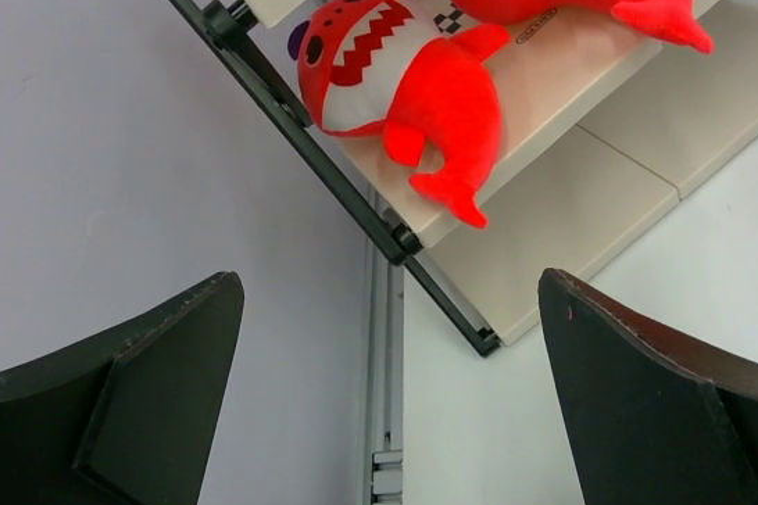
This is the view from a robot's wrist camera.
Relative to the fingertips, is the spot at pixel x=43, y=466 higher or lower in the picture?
lower
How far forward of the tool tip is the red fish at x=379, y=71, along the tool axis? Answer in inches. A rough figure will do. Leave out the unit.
10
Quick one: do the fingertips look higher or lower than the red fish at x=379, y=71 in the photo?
lower
